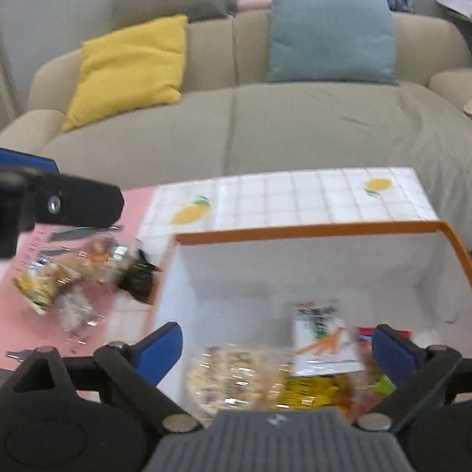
the packet near (326,349) breadth - 6 cm
